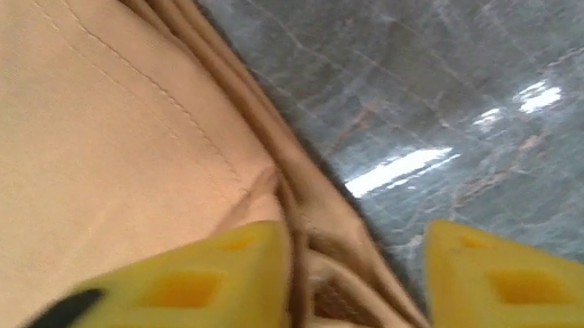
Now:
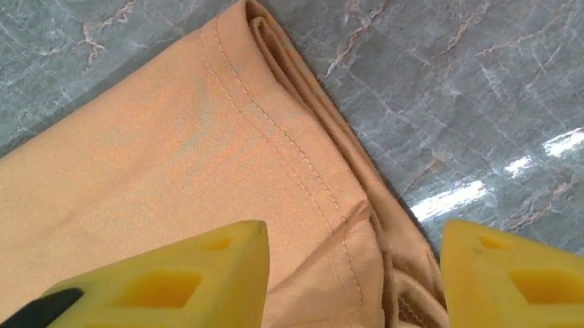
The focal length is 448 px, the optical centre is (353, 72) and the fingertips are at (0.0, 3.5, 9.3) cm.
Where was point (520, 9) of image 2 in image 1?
out of view
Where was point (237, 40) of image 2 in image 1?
out of view
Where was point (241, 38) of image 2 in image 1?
out of view
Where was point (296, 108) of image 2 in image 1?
[163, 44]
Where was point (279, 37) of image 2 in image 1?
out of view
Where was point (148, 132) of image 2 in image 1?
out of view
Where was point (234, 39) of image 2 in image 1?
out of view
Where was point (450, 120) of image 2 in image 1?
[383, 57]
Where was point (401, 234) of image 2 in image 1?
[325, 209]
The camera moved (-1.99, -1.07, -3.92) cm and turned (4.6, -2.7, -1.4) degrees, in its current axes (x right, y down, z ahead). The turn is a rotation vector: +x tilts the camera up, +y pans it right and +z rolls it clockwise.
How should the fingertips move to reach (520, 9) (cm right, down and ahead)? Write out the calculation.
Same point in image 1: out of view, so can't triangulate
Depth ≈ 14.1 cm
Right of the camera = (x − centre x) × depth / focal length = (520 − 353) × 14.1 / 448 = 5.3 cm
Down from the camera = (y − centre y) × depth / focal length = (9 − 72) × 14.1 / 448 = -2.0 cm
From the fingertips = (right, down, depth) − fingertips = (5.3, -2.0, 14.1) − (0.0, 3.5, 9.3) = (5.3, -5.5, 4.8) cm
Would the fingertips close on that exact spot? no
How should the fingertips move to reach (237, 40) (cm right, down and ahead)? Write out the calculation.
Same point in image 1: out of view, so can't triangulate
Depth ≈ 13.7 cm
Right of the camera = (x − centre x) × depth / focal length = (237 − 353) × 13.7 / 448 = -3.5 cm
Down from the camera = (y − centre y) × depth / focal length = (40 − 72) × 13.7 / 448 = -1.0 cm
From the fingertips = (right, down, depth) − fingertips = (-3.5, -1.0, 13.7) − (0.0, 3.5, 9.3) = (-3.5, -4.5, 4.4) cm
Would the fingertips close on that exact spot? no
